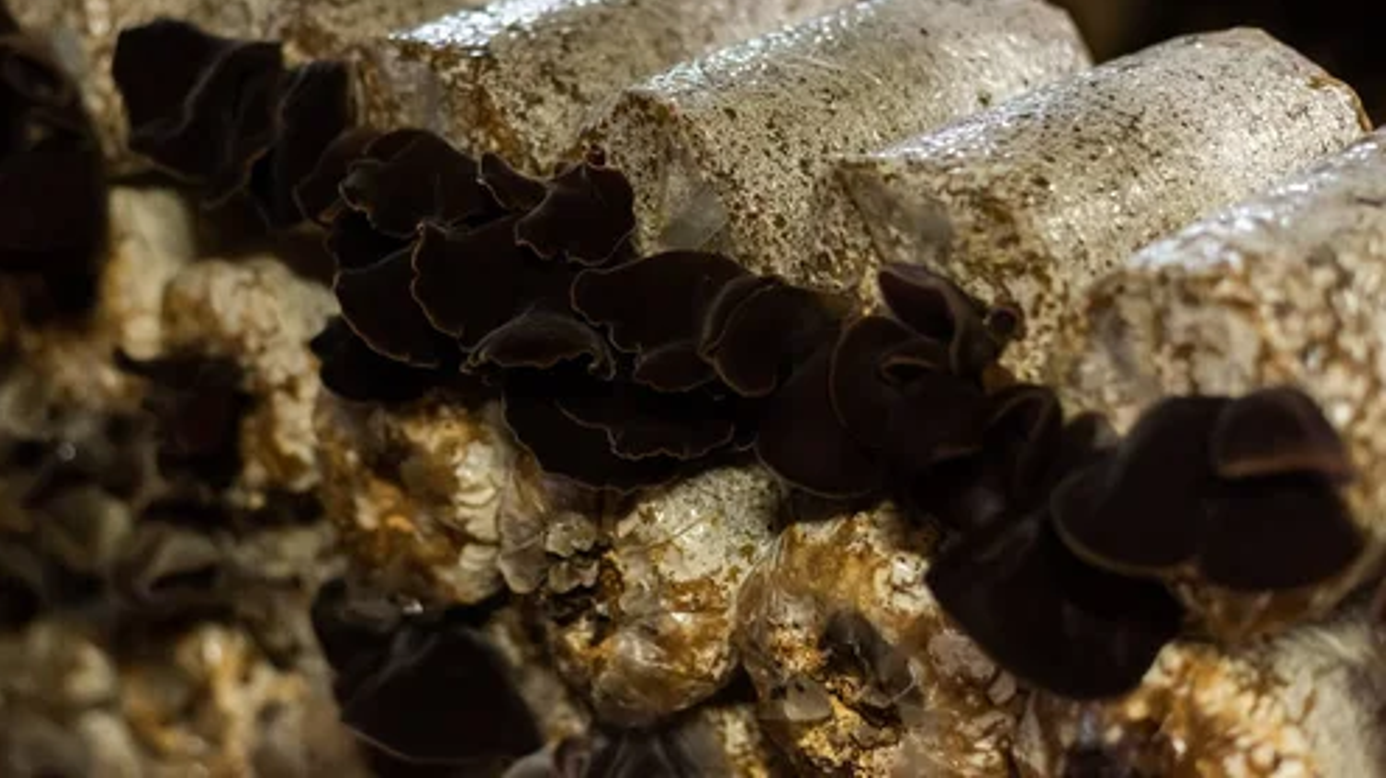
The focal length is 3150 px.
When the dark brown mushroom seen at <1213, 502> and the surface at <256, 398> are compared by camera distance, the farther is the surface at <256, 398>.
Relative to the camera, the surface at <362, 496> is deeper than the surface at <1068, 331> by 225 millimetres.
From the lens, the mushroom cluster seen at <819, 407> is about 947 millimetres away.
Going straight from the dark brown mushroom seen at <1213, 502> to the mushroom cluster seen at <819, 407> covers 133 millimetres.
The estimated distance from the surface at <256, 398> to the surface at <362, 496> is 72 millimetres.
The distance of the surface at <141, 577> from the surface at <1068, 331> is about 451 millimetres.
